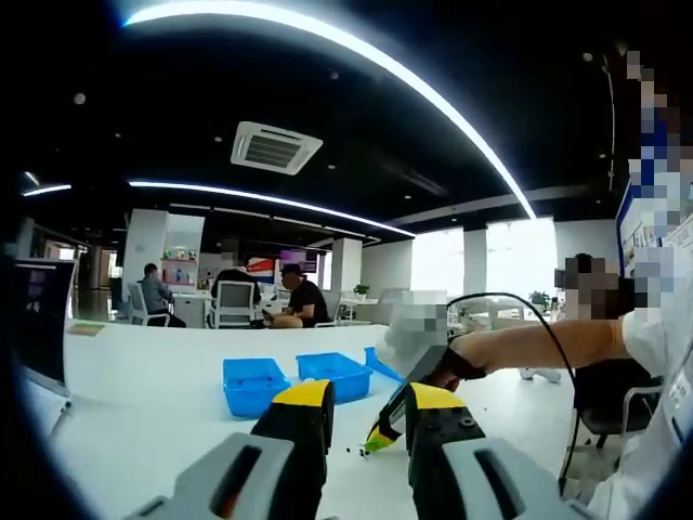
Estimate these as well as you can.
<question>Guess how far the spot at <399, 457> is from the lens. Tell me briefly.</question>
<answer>0.24 m, roughly.</answer>
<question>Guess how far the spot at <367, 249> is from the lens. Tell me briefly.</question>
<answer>6.05 m, roughly.</answer>
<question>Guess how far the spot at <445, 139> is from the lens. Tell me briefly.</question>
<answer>2.21 m, roughly.</answer>
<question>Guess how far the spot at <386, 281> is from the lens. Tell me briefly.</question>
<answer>5.60 m, roughly.</answer>
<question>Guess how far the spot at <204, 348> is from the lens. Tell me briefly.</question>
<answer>0.61 m, roughly.</answer>
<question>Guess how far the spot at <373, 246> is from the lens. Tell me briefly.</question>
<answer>5.95 m, roughly.</answer>
